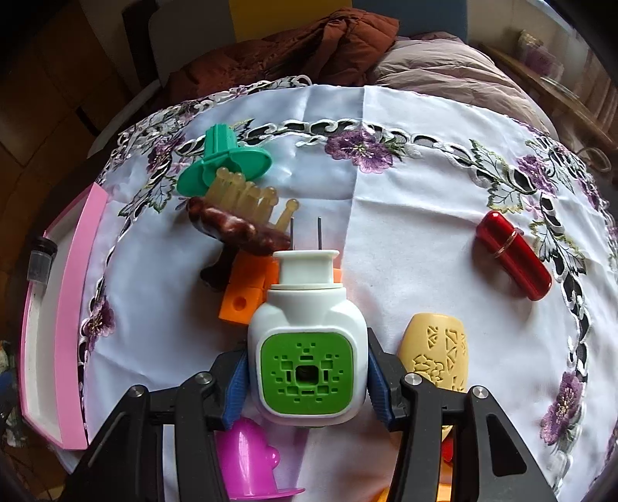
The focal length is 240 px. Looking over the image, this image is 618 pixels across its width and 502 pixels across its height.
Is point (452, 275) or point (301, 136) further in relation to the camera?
point (301, 136)

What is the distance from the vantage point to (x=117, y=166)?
24.2 cm

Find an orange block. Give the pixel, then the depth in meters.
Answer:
[243, 294], 0.119 meters

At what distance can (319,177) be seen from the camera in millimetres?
167

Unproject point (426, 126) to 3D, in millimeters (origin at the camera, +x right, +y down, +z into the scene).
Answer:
(117, -142, 182)

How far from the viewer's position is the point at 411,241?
0.14 metres

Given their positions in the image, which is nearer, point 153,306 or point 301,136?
point 153,306

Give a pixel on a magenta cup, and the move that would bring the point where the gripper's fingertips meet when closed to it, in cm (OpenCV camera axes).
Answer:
[251, 463], offset (-2.6, 4.9, -5.3)

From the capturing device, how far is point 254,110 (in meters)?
0.22

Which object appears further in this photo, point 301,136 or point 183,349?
point 301,136

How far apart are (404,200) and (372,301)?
0.250 ft

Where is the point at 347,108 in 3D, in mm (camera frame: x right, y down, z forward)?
(41, -167, 202)

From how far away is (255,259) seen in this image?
0.408 ft

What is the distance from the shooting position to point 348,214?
15.1 cm

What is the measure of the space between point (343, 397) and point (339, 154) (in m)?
0.17

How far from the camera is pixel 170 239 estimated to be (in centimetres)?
16.2

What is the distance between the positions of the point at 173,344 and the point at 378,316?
12.7 cm

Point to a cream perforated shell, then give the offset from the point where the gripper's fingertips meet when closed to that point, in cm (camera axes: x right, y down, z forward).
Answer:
[437, 355], offset (5.8, 0.3, -3.8)

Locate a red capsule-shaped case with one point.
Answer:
(514, 255)

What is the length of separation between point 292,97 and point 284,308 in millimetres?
260

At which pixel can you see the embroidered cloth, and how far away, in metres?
[406,201], 0.151 metres

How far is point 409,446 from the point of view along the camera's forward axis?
4.5 centimetres
